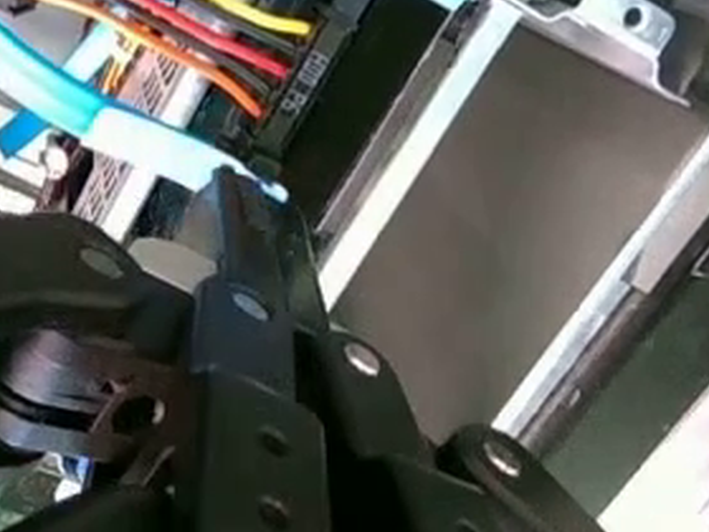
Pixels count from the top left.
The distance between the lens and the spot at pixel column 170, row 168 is 17 centimeters.
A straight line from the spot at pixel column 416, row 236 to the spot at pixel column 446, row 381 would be 6 centimeters long.
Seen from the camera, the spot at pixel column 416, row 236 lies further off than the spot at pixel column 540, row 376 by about 11 centimeters.
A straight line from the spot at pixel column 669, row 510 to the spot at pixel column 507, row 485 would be 36 centimeters long.
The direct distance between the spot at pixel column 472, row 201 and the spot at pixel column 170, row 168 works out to 13 centimeters.
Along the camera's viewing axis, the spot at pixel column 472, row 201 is 28 centimeters out.
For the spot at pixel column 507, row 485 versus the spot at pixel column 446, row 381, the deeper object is the spot at pixel column 446, row 381.
